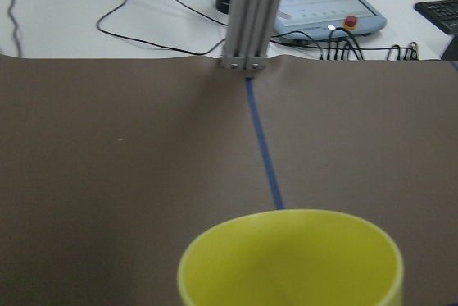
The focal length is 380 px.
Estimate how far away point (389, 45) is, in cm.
87.9
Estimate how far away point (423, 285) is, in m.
0.384
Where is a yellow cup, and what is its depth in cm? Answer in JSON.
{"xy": [305, 257], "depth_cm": 16.4}
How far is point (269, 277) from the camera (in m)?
0.160
